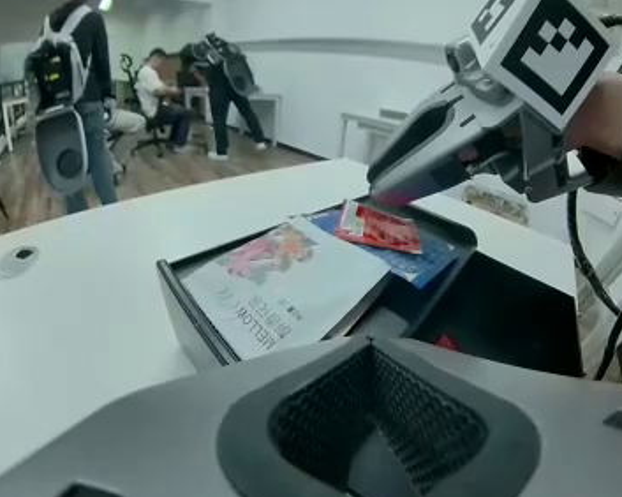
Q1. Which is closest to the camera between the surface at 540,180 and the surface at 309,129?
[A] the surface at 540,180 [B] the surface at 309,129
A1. A

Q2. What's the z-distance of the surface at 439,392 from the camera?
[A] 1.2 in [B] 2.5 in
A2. B

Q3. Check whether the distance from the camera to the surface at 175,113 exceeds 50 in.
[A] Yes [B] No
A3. A

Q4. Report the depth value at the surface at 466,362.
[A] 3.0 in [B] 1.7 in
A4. A

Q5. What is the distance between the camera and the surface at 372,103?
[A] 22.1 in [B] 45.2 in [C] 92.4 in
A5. C

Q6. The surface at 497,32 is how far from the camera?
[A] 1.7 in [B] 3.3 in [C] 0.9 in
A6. B

